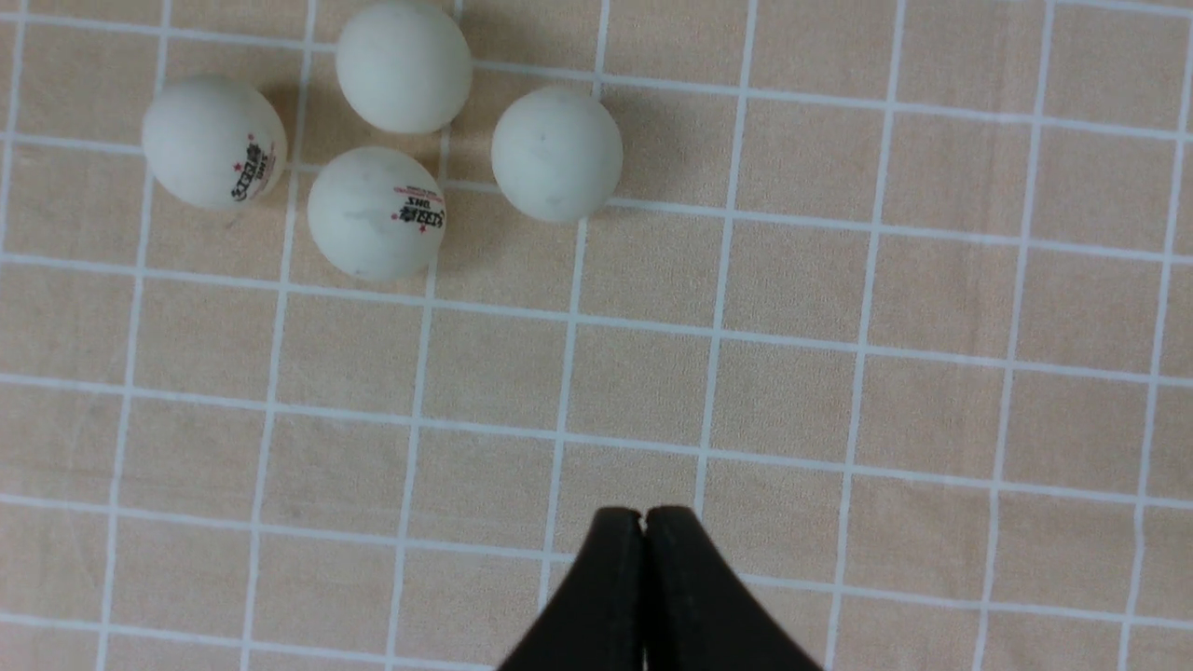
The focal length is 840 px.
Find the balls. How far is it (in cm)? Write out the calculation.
Position in the image: (556, 154)
Edges: (556, 86), (556, 222)
Apparent span = 222 - 86 = 136 px
Physical span: about 3.9 cm
Distance from the camera = focal length * physical span / apparent span = 840 * 3.9 / 136 = 24.1 cm
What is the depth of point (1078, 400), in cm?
27.9
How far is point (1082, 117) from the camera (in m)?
0.28
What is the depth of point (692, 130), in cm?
27.9
